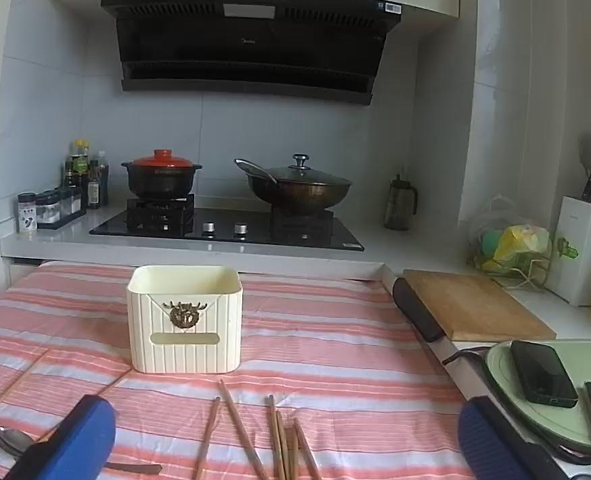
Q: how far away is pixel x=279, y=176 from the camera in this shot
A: ~1167 mm
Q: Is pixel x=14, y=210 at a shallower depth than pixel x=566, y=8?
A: no
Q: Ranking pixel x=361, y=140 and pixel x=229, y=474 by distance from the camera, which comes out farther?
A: pixel x=361, y=140
